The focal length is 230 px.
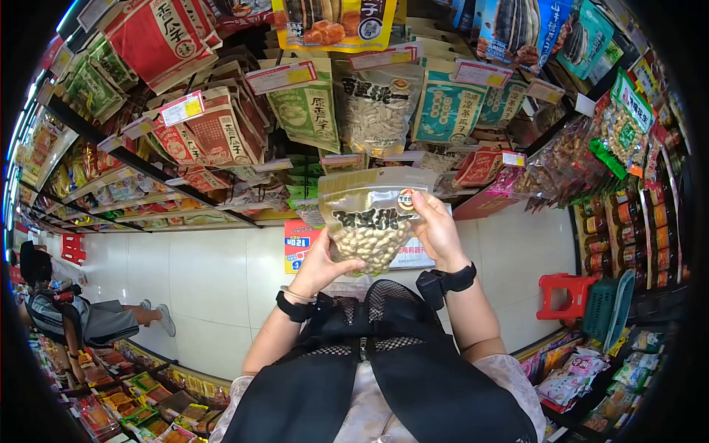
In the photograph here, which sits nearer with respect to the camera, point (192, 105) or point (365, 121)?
point (192, 105)

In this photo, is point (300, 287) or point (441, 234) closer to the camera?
point (441, 234)

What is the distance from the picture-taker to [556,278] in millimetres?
1249

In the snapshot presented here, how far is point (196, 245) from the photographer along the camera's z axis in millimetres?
1354

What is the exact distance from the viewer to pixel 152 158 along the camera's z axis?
1.887 feet

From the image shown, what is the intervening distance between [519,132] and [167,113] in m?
1.302

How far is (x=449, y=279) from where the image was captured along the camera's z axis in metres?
0.317

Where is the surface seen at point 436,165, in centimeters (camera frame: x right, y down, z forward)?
(27.6, -15.4, 69.2)

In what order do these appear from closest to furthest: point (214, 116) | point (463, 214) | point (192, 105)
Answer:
point (192, 105)
point (214, 116)
point (463, 214)

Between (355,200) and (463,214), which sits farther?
(463,214)

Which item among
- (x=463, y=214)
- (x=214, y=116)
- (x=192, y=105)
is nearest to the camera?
(x=192, y=105)

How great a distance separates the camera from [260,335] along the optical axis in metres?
0.326

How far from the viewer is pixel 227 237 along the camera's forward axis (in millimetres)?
1387

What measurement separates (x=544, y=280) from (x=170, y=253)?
9.743 ft

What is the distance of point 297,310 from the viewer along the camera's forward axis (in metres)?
0.338

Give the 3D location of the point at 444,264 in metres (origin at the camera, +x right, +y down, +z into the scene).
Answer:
(0.144, 0.081, 0.327)

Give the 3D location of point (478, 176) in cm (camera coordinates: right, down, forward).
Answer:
(43.9, -12.4, 69.0)

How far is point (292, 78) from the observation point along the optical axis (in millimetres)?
256

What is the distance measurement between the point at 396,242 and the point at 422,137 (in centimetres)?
24.4

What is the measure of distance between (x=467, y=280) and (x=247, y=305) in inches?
54.60

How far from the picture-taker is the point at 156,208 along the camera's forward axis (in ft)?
2.798

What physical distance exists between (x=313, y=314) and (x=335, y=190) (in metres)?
0.226

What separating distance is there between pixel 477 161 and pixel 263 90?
637mm
